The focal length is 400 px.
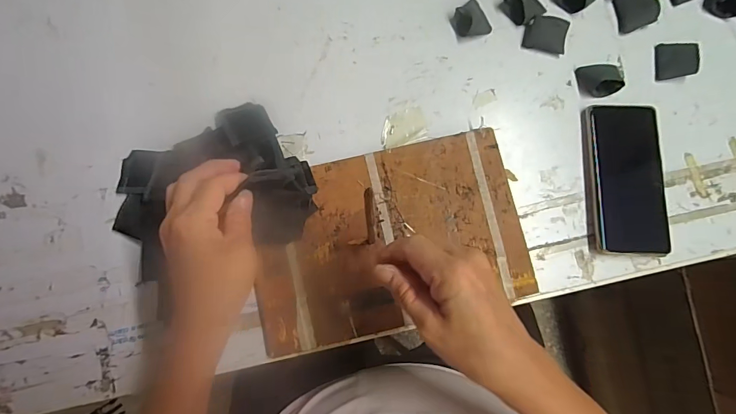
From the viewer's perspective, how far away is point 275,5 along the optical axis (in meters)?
0.462

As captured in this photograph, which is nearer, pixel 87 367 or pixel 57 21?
pixel 87 367

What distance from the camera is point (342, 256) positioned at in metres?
0.406

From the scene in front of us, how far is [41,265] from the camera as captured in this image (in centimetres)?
40.9

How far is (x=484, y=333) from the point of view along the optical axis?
0.238 metres

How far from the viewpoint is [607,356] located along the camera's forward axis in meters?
0.953

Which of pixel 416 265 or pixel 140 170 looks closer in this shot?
pixel 416 265

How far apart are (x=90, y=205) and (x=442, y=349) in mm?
383

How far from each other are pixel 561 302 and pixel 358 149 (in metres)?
0.914

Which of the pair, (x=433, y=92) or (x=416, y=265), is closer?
(x=416, y=265)

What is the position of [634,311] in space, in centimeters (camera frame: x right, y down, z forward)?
(55.7, 21.8, 84.7)

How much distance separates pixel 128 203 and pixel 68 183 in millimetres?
72

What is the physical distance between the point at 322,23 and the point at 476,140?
216 mm

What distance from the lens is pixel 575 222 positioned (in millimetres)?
427

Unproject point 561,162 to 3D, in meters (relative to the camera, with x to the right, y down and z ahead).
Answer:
(0.210, -0.048, 0.440)

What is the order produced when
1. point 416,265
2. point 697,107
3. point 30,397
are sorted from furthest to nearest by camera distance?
point 697,107, point 30,397, point 416,265

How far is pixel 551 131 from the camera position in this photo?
1.456 ft

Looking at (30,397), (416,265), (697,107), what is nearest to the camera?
(416,265)

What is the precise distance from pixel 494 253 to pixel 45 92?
508 mm

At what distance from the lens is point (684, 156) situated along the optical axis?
44.3 centimetres

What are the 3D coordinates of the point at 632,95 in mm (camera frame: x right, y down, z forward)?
(293, -124, 449)

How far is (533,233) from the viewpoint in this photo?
426 mm

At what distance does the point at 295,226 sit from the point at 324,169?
66 mm
